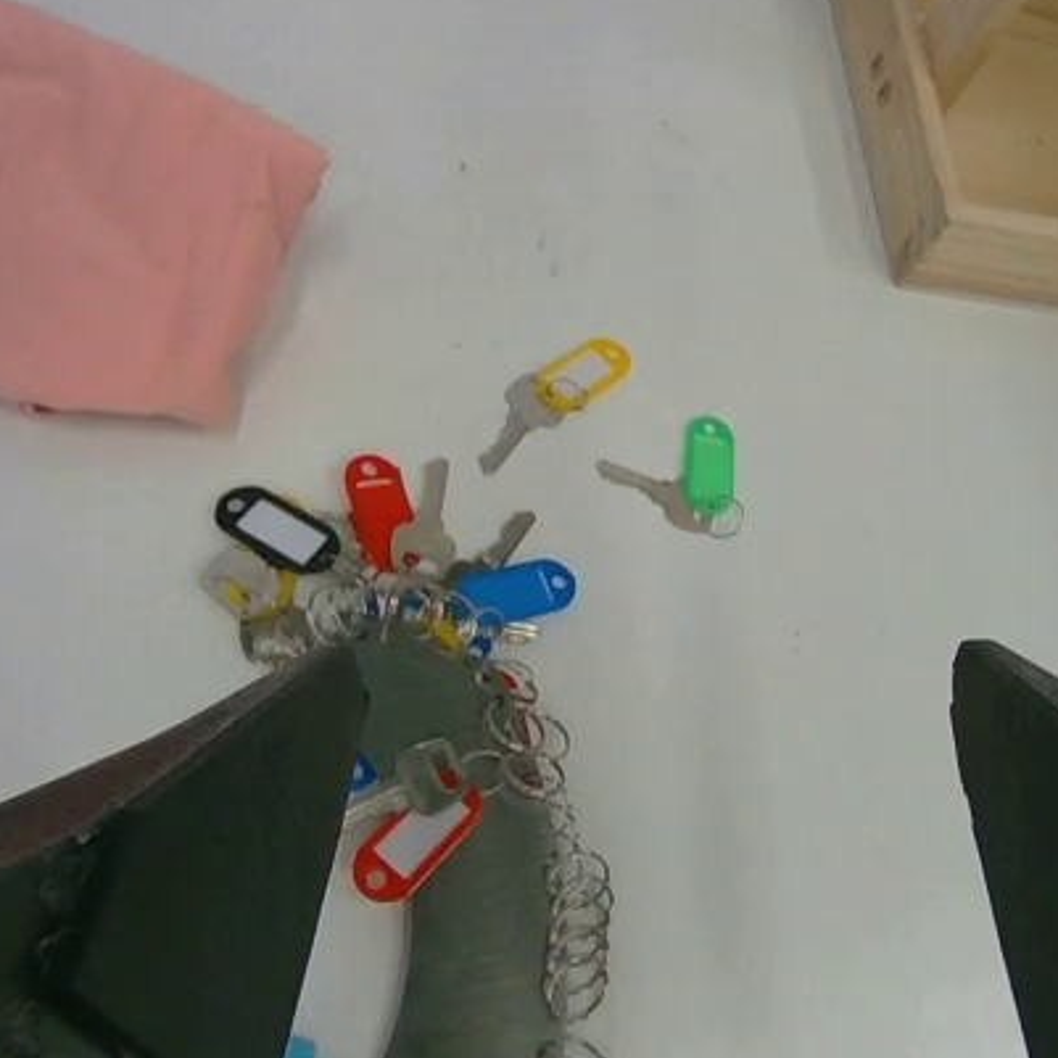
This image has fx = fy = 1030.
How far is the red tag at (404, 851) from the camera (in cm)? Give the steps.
Real size ≈ 4.5 cm
Edges: (363, 893), (469, 787)
Size in the image = √((469 - 363)² + (893 - 787)²) = 150 px
Depth = focal length × real size / size in the image = 1030 × 4.5 / 150 = 30.9 cm
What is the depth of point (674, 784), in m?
0.377
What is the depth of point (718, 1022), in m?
0.346
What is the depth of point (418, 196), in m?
0.457
